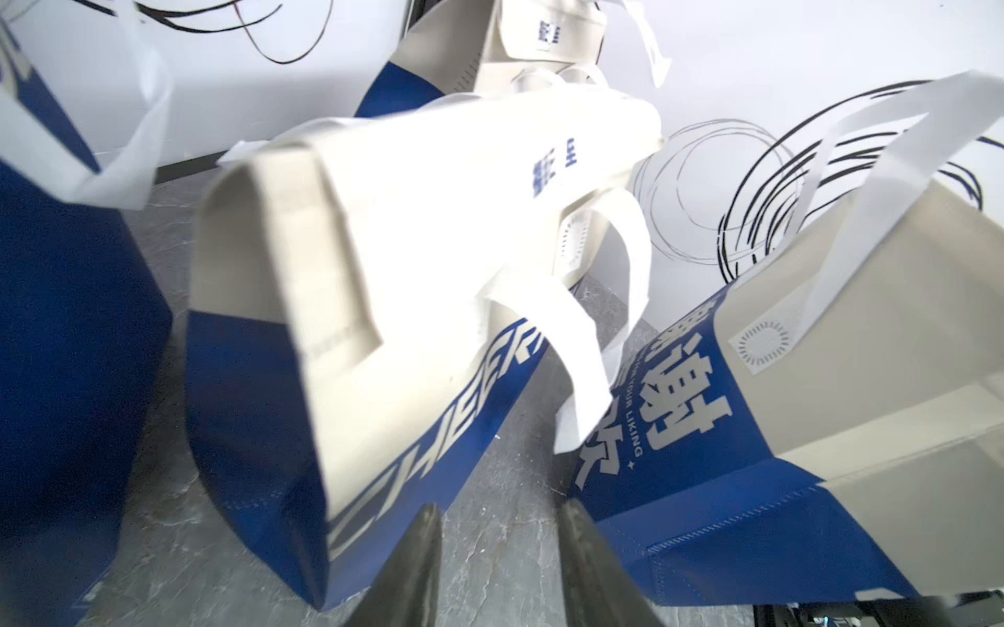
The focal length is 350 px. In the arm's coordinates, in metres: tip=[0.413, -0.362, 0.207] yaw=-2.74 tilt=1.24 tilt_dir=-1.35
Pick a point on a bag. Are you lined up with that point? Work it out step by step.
Bag: at (796, 445)
Spot straight below the gripper: (361, 592)
Error right in the picture: about 0.166 m
Error up in the picture: about 0.046 m
Picture right, in the arm's axes = (cos(yaw), sin(yaw)) = (cos(-2.74), sin(-2.74)) = (-0.920, -0.391)
Picture up, in the arm's axes = (-sin(yaw), cos(yaw)) = (0.391, -0.920)
Move = error right * picture right + error up * picture up = 0.166 * (-0.920, -0.391) + 0.046 * (0.391, -0.920) = (-0.135, -0.107) m
Goal = tip + move = (0.413, -0.362) + (-0.135, -0.107) = (0.278, -0.469) m
Distance to move = sqrt((-0.135)^2 + (-0.107)^2) = 0.172 m
Lined up (within 0.02 m)? 0.172 >= 0.02, so no
